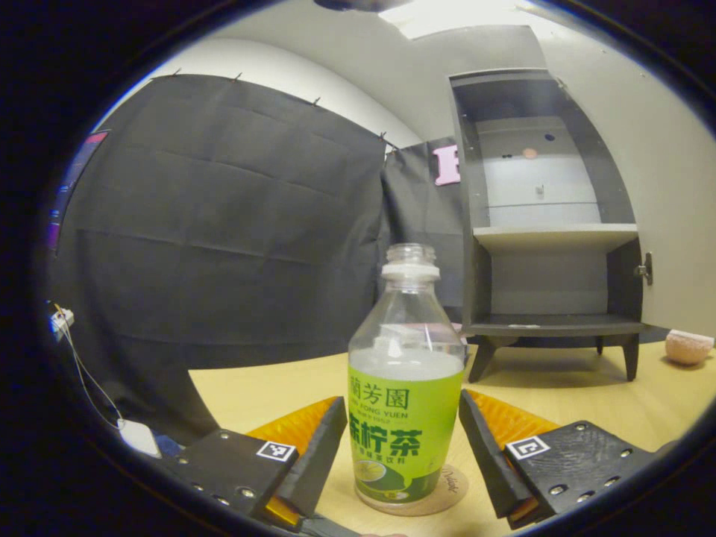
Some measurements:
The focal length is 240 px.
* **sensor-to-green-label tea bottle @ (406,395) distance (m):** 0.091
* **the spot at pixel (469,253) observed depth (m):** 0.427
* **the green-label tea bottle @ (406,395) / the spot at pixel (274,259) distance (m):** 0.927
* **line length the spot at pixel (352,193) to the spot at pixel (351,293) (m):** 0.629
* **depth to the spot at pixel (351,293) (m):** 1.139
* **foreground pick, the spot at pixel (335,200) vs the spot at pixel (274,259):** spot at pixel (274,259)
